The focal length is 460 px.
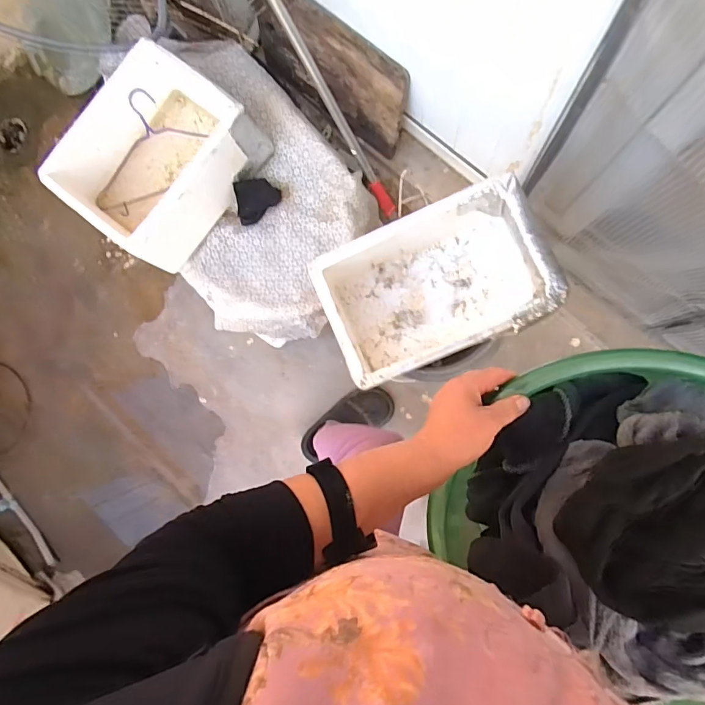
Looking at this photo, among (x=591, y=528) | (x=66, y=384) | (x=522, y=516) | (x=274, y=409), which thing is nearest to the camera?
(x=591, y=528)

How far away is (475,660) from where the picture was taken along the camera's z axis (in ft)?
0.630

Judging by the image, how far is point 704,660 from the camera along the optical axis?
38.6cm

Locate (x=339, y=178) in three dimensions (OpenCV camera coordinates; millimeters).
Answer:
(-29, -396, 1050)

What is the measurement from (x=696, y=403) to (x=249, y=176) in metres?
0.983

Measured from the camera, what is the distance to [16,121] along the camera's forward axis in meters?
1.405

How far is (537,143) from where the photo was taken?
818 millimetres

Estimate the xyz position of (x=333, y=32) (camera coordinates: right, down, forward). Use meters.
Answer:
(-0.041, -0.682, 0.980)

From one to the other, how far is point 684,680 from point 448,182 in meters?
1.060

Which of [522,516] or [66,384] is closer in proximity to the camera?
[522,516]

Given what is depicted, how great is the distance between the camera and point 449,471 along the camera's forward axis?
381 mm

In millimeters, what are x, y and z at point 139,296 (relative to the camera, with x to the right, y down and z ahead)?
(-607, -159, 1313)

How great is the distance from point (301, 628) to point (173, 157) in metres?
1.165

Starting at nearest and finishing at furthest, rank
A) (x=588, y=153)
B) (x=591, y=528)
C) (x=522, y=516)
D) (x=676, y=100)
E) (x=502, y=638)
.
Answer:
1. (x=502, y=638)
2. (x=591, y=528)
3. (x=522, y=516)
4. (x=676, y=100)
5. (x=588, y=153)

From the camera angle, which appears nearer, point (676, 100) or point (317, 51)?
point (676, 100)

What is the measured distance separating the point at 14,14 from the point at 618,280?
1696mm

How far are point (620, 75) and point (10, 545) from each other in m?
1.884

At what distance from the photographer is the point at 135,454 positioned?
1.595 metres

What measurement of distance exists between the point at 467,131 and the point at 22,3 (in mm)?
1265

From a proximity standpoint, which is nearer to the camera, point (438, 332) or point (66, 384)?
point (438, 332)

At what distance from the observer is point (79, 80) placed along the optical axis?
1.368 m

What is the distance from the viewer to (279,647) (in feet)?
0.540

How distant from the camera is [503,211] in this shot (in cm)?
70.5
